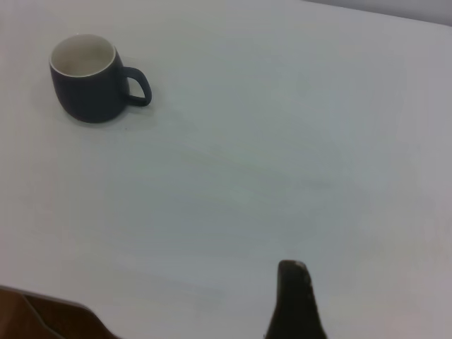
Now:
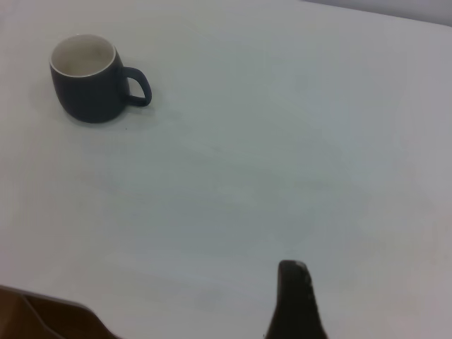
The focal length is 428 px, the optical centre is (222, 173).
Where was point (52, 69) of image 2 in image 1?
[52, 69]
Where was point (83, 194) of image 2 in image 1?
[83, 194]
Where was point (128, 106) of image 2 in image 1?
[128, 106]
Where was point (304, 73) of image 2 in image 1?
[304, 73]
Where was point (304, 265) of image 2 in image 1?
[304, 265]
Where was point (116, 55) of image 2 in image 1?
[116, 55]
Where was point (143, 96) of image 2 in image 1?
[142, 96]
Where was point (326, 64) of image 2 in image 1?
[326, 64]
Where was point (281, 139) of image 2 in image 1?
[281, 139]
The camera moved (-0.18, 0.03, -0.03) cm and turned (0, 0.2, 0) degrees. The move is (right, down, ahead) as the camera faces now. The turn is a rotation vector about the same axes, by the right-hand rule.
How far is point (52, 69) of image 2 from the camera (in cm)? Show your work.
Same point in image 1: (52, 69)
Lens distortion: small
Corrected for the turn = (52, 69) rotated by (0, -0.2, 0) degrees = (50, 69)
Disparity in x = 50 - 52 = -2 px, too small to triangulate
Estimated depth: about 51.2 cm
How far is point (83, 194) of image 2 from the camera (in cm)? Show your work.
Same point in image 1: (83, 194)
Lens distortion: small
Corrected for the turn = (83, 194) rotated by (0, -0.2, 0) degrees = (81, 194)
Disparity in x = 81 - 83 = -2 px, too small to triangulate
Estimated depth: about 53.3 cm
